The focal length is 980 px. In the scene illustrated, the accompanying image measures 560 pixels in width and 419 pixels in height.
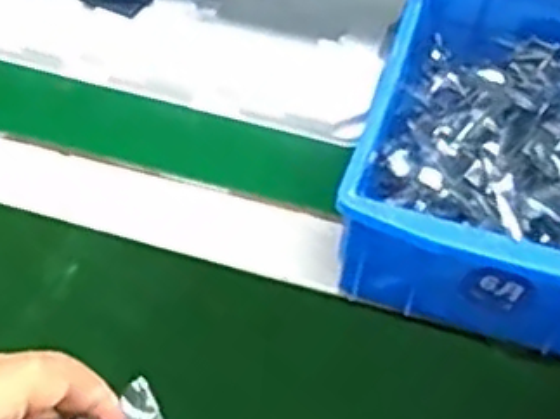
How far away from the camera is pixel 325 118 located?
505mm

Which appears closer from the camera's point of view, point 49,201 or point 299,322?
point 299,322

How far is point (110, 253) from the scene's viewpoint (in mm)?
446

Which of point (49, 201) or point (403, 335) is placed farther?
point (49, 201)

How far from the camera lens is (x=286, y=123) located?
0.506 m

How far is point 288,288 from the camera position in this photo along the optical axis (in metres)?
0.438

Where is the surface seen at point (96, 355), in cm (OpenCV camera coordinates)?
(-7.5, 6.0, 40.2)

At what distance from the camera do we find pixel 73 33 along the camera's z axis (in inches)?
21.30

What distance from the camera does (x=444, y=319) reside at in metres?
0.425

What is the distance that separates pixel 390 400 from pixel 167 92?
8.41 inches

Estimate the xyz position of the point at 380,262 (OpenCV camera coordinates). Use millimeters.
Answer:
(41, 21, 410)

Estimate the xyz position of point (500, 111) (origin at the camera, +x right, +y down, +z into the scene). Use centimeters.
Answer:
(10.2, -4.6, 46.6)

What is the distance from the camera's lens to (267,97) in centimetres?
51.9

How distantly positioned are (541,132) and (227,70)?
17.2 centimetres

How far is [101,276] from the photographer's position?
1.425 feet

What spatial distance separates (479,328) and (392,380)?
0.150 ft

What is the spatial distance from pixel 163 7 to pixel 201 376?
244 mm

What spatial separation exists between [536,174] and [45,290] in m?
0.220

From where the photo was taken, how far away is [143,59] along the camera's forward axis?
21.08 inches

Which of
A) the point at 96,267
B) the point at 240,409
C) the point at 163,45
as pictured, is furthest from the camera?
the point at 163,45

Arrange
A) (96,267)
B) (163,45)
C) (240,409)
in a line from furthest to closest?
1. (163,45)
2. (96,267)
3. (240,409)

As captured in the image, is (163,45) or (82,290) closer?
(82,290)

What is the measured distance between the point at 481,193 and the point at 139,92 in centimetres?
19.4
